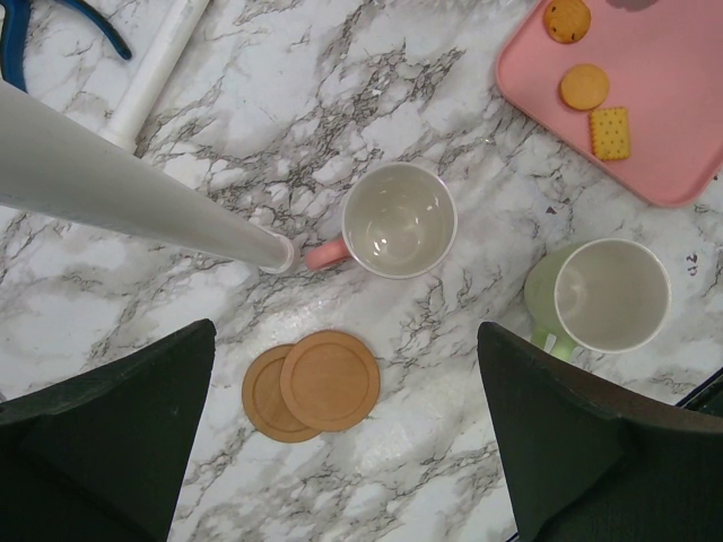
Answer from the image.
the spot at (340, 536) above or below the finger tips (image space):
Below.
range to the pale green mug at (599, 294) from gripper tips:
31.0 cm.
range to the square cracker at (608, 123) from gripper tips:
37.2 cm.
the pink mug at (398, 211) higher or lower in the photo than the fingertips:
Higher.
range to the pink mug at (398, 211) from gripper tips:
26.1 cm.
